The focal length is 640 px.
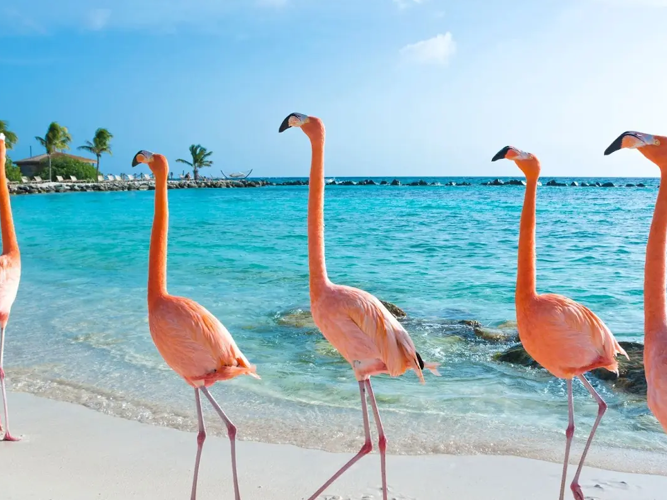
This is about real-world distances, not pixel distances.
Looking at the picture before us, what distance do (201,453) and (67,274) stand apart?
12.3 m

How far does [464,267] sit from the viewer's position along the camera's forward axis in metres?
16.3

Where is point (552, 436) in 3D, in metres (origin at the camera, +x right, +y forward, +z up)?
(1.96, 5.64, -1.66)

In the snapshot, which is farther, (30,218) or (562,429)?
(30,218)

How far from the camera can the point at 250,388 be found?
7.11 m

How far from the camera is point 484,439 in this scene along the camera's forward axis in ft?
17.9

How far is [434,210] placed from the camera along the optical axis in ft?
142

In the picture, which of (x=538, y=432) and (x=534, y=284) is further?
(x=538, y=432)

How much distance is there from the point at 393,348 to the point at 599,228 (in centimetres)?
2581

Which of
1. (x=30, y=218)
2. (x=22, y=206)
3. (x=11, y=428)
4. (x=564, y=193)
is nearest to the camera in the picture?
(x=11, y=428)

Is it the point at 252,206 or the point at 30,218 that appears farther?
the point at 252,206

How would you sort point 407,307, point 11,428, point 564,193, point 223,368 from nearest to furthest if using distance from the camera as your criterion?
point 223,368, point 11,428, point 407,307, point 564,193

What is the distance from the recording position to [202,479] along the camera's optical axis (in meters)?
4.42

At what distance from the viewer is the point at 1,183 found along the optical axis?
6282 mm

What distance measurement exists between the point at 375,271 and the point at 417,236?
941 cm

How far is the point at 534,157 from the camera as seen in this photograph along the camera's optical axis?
14.6 ft

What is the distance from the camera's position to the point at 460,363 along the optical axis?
8.06 metres

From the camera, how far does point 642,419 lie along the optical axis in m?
6.05

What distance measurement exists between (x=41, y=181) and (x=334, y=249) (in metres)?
63.1

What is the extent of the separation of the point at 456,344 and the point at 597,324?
195 inches

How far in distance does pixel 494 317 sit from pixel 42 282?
995cm

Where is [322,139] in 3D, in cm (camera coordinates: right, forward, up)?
(-7, 423, 72)

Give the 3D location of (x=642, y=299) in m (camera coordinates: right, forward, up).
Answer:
(5.90, 12.06, -0.94)
